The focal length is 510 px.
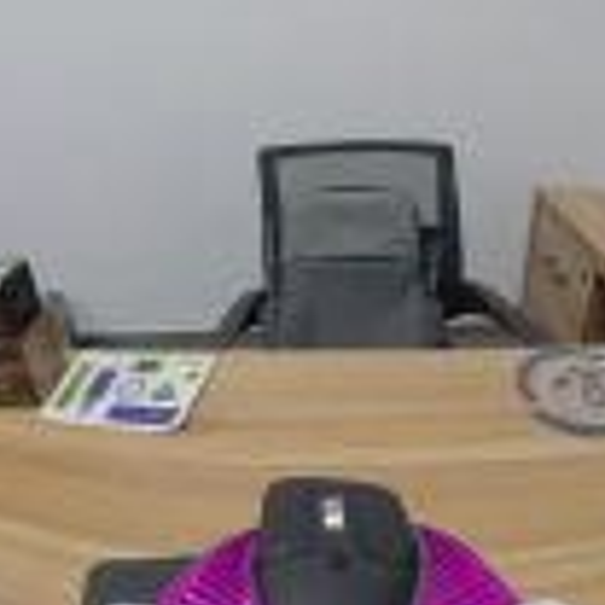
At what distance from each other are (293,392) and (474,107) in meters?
1.286

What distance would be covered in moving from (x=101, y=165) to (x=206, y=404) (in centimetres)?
142.0

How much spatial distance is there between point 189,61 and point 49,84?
21.46 inches

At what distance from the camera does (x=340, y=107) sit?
60.62 inches

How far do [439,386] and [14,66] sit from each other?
1.839 meters

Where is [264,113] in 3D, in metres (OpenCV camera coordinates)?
(-0.129, -0.612, 1.570)

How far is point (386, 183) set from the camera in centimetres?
107.6

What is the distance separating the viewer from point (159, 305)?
6.408 ft

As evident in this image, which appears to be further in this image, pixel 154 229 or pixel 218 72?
pixel 154 229

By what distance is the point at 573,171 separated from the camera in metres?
1.530

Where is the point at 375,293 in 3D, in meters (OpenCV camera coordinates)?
(0.138, -0.018, 0.964)

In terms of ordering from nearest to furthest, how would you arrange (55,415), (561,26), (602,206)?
(55,415) < (602,206) < (561,26)

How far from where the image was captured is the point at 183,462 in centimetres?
49.2

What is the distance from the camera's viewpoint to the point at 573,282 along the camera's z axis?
102.5cm

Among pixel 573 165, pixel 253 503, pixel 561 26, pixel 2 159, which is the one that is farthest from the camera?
pixel 2 159

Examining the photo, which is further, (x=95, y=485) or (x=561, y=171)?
(x=561, y=171)

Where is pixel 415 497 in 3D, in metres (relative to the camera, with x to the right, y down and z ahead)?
(0.101, 0.176, 0.431)

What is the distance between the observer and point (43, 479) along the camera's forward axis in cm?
47.0

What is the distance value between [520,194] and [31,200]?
1.809 m

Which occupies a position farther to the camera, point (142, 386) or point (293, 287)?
point (293, 287)

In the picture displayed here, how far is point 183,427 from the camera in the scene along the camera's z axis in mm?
538

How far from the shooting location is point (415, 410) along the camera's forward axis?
0.534 m

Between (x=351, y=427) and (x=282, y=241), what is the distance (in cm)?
57.0
